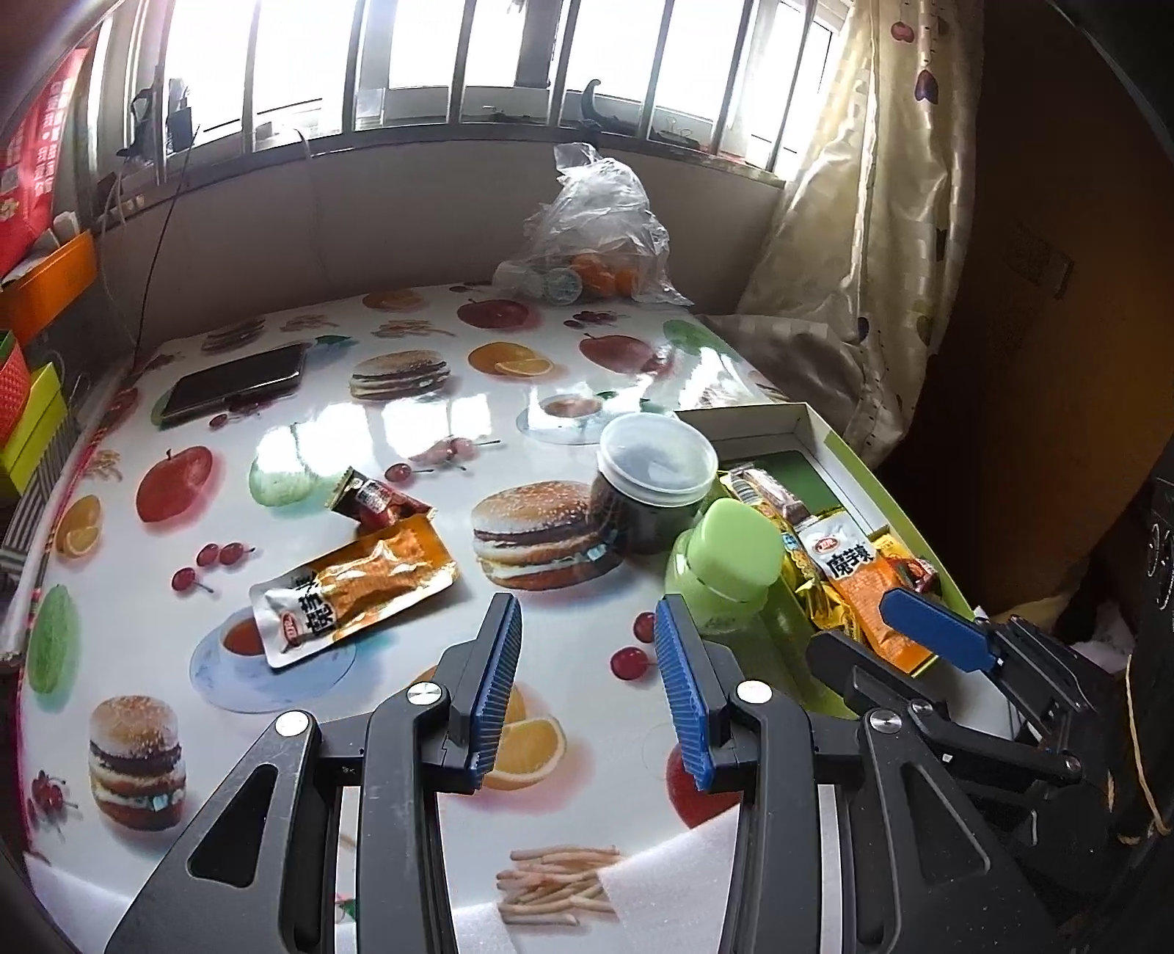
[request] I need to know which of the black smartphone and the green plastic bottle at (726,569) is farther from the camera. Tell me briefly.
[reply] It's the black smartphone.
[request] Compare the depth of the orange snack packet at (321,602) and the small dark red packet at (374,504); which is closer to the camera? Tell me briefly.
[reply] The orange snack packet, by the look of it.
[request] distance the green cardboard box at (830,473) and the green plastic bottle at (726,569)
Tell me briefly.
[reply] I'd say 0.218 m.
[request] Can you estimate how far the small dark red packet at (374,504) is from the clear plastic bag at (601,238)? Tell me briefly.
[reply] Roughly 0.395 m in a straight line.
